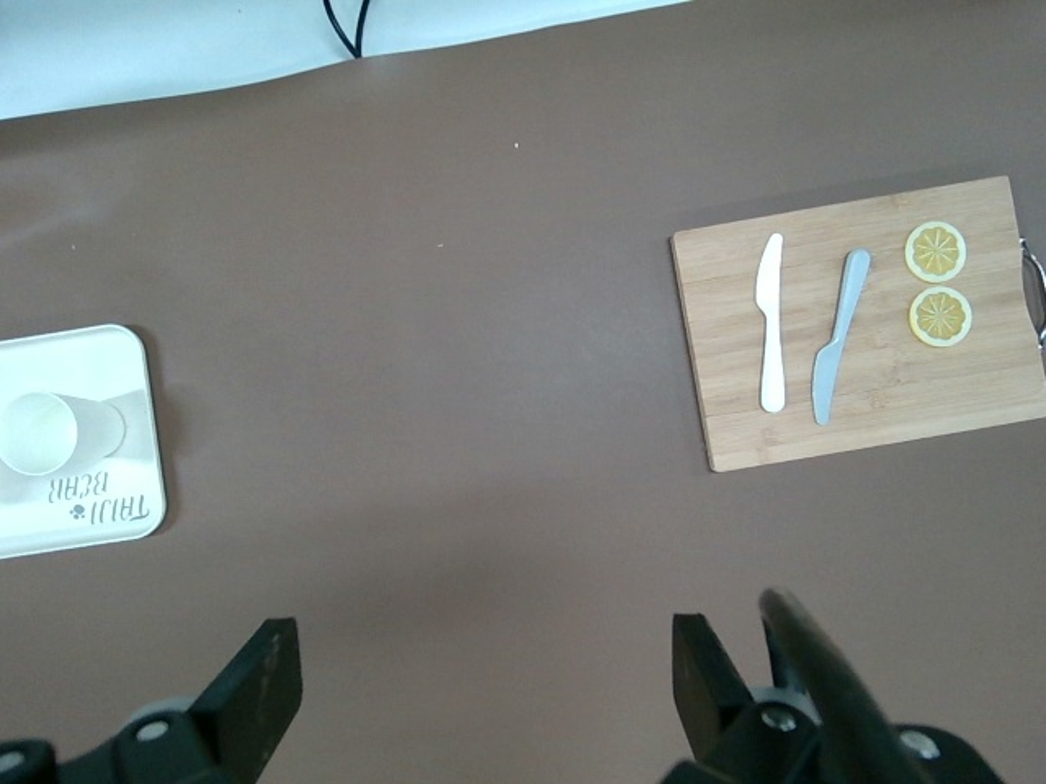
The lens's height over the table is 64 cm.
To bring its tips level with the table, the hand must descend 47 cm.
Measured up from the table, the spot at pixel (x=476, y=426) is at 0 cm.
